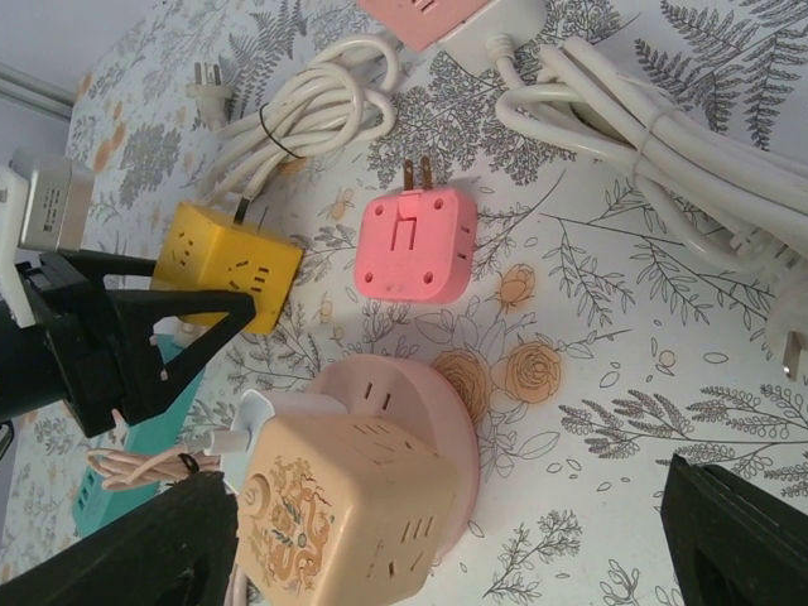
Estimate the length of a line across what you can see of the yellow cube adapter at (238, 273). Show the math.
Physical size ≈ 7.8 cm
Endpoints: (166, 240), (286, 296)
Size in pixels = √((286 − 166)² + (296 − 240)²) = 132 px
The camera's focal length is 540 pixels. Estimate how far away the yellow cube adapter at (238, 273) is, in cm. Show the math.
Distance from the camera = focal length × physical size ÷ size in pixels = 540 × 7.8 ÷ 132 = 31.9 cm
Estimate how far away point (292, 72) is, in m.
0.391
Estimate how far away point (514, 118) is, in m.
0.216
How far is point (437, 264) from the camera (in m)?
0.254
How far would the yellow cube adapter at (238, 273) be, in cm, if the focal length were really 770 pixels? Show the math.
Distance from the camera = focal length × physical size ÷ size in pixels = 770 × 7.8 ÷ 132 = 45.5 cm
